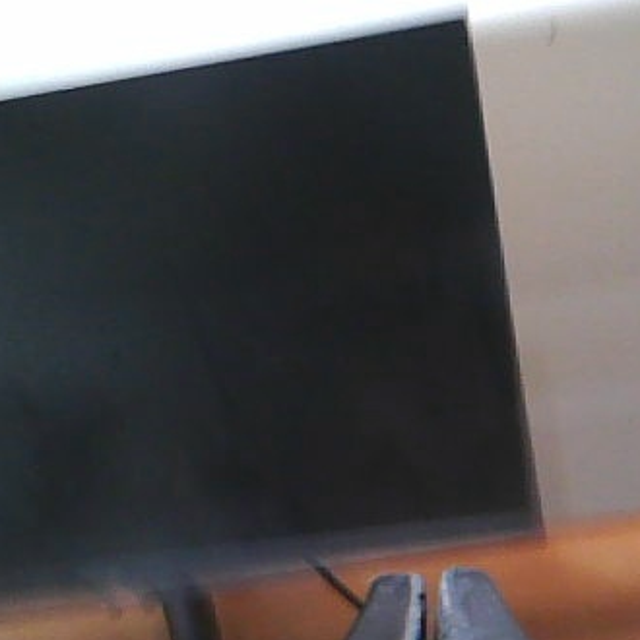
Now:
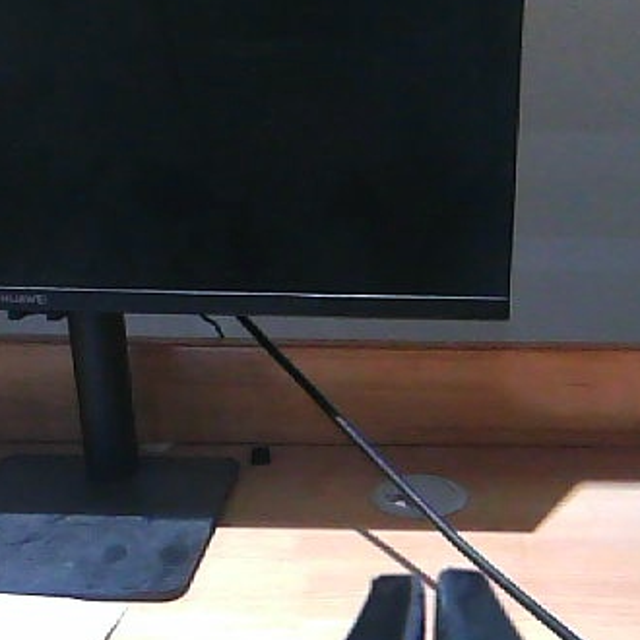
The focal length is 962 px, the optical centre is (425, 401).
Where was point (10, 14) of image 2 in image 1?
[78, 367]
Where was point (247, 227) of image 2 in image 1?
[300, 503]
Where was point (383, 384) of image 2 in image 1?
hidden
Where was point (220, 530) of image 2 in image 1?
out of view
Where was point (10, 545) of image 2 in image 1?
out of view
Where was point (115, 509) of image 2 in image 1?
out of view
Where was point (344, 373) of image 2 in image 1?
hidden
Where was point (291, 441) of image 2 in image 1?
out of view
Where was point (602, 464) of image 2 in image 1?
out of view
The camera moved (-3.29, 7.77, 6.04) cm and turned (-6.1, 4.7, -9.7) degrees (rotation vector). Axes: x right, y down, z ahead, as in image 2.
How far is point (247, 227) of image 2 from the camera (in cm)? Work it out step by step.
Match in image 1: (300, 503)
Lens distortion: small
Without the rotation = (300, 503) rotated by (6.1, -4.7, 9.7) degrees = (213, 372)
Shift in y = 372 - 227 = 145 px
Pixels from centre = 372 - 401 = -29 px
Depth = (focal length * move down - pixels from centre * move ahead) / shift = (962 * 7.77 - (-29) * 6.04) / 145 = (7474.74 - (-175.16)) / 145 = 7649.9 / 145 = 52.8 cm
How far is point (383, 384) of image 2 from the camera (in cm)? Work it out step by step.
Match in image 1: hidden, so can't triangulate
Depth by eye ≈ 75.1 cm
